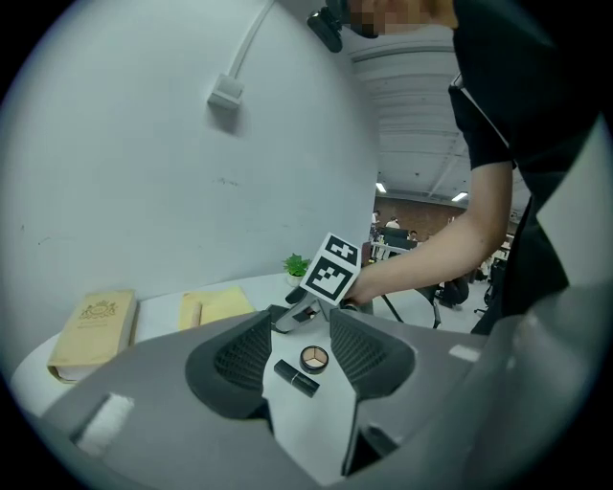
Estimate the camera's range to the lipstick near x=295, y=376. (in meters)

0.167m

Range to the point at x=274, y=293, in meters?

0.423m

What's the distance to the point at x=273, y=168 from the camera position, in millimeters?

504mm

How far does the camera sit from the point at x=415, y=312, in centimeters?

36.4cm

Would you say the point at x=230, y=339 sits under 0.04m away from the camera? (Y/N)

N

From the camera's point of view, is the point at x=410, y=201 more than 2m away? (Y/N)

Y

